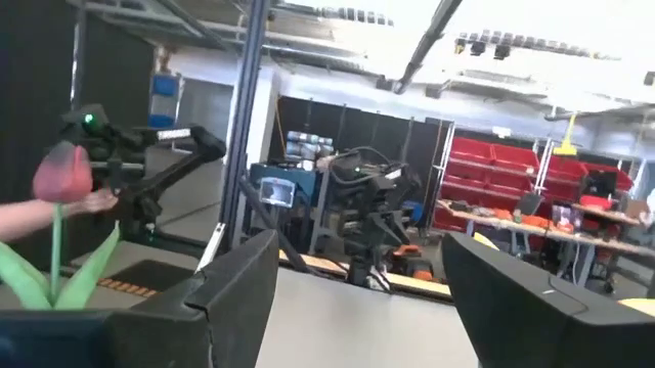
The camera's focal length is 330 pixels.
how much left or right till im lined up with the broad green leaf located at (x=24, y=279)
22.7 centimetres left
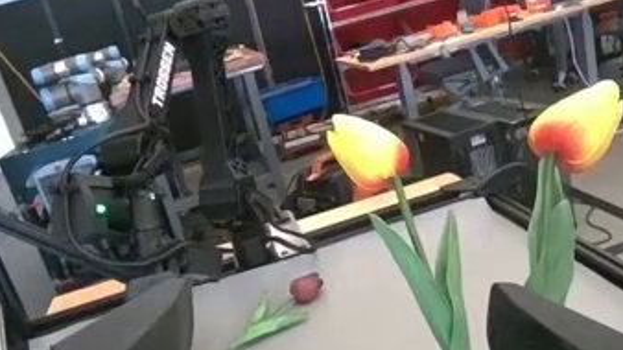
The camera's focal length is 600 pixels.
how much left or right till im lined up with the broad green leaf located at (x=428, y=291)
6.0 centimetres right
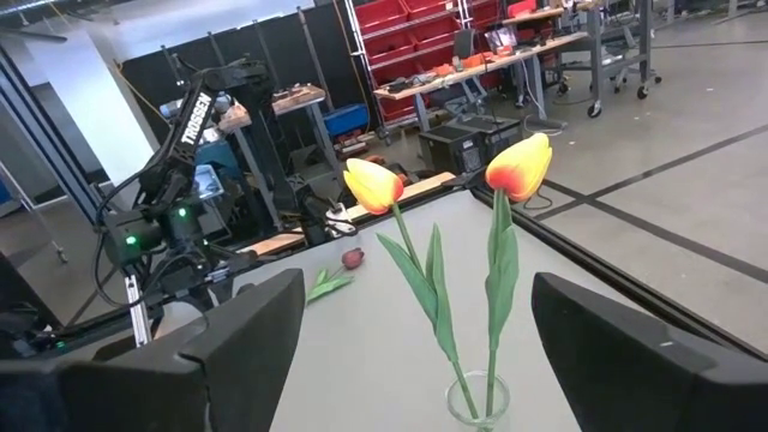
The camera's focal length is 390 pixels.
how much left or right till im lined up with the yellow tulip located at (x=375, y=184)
1.9 centimetres left
